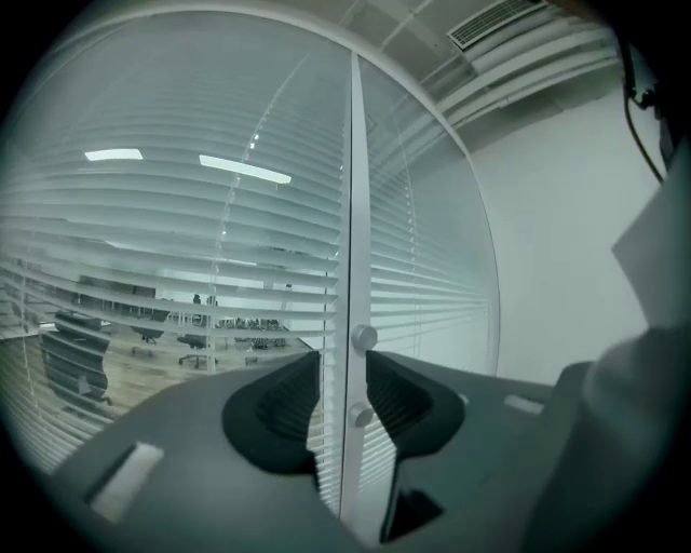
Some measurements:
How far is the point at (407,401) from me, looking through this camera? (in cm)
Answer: I'd say 6.1 cm.
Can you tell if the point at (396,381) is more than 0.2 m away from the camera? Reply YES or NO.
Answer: NO
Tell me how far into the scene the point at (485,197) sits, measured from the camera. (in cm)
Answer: Maybe 81.2 cm.
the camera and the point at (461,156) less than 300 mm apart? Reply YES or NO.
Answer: NO
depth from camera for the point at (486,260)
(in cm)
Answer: 61.8 cm or so.
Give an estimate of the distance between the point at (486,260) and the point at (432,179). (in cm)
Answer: The distance is about 49.9 cm.
